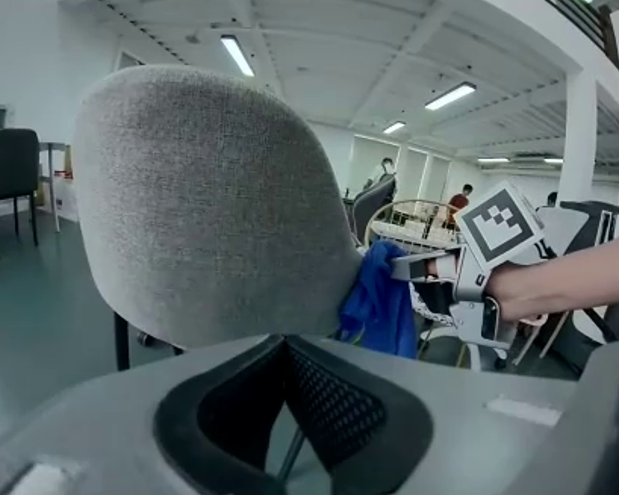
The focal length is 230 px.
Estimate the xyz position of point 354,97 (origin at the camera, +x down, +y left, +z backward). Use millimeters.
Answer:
(-3044, -1005, -4149)

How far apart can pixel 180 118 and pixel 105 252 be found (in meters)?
0.164

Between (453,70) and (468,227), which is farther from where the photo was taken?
(453,70)

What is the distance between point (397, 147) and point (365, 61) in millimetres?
2305

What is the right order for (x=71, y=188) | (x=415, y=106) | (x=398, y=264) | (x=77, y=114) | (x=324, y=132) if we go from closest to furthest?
(x=77, y=114) < (x=398, y=264) < (x=71, y=188) < (x=415, y=106) < (x=324, y=132)

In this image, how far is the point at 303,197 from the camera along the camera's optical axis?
17.5 centimetres

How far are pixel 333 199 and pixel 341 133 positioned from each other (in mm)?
5176

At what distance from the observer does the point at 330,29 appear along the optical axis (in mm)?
2066

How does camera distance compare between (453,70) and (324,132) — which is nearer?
(453,70)

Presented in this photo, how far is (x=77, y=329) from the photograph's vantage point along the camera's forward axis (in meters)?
0.646

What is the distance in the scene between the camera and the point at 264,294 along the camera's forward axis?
20.9 centimetres

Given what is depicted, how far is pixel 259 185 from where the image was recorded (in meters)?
0.157

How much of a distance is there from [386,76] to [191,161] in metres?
3.859

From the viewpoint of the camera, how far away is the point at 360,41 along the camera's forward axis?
2067 mm

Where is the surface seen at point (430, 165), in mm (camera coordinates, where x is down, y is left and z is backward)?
(-1769, -2741, -4718)

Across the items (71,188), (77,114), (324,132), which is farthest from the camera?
(324,132)

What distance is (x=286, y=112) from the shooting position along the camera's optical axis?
0.461 ft

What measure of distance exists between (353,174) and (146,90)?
16.461ft

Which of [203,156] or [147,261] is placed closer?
[203,156]

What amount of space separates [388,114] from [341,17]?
2.829 metres

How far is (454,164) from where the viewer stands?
4.723 m

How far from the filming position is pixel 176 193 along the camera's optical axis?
0.146 m

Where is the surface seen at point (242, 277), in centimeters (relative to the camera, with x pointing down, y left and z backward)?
(2.7, 5.7, -19.3)
